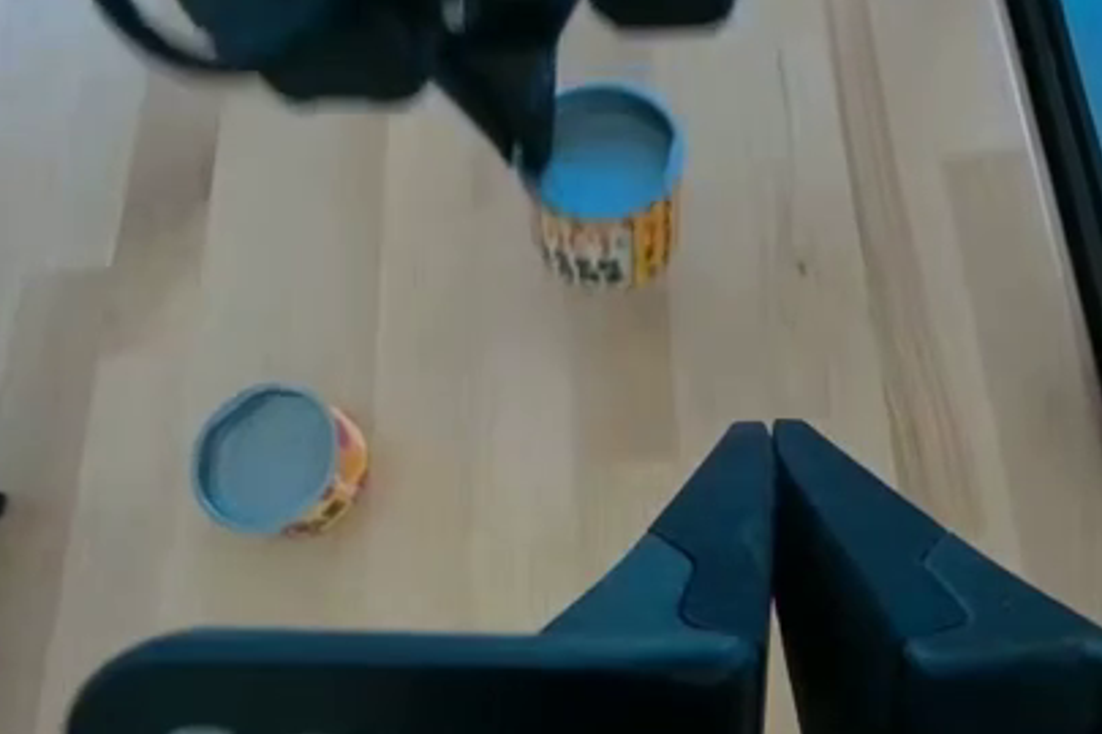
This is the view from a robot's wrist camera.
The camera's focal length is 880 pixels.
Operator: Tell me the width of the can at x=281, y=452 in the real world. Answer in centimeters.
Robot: The real-world width of the can at x=281, y=452 is close to 7.1 cm.
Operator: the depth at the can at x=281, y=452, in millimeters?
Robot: Seen from the camera, the can at x=281, y=452 lies at a depth of 377 mm.
